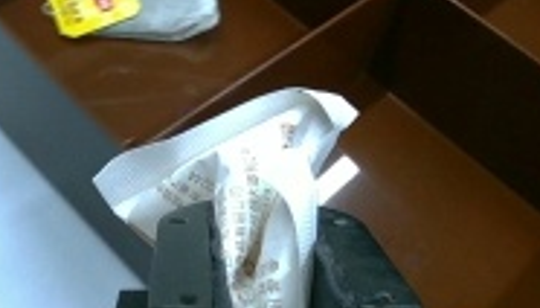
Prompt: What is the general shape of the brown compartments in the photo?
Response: The brown compartments are rectangular with straight walls.

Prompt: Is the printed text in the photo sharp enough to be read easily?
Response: No, it is blurry

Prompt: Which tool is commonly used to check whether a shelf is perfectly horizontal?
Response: A spirit level

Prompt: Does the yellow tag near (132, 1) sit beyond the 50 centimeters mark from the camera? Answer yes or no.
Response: No.

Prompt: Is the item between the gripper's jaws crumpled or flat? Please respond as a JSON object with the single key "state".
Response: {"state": "crumpled"}

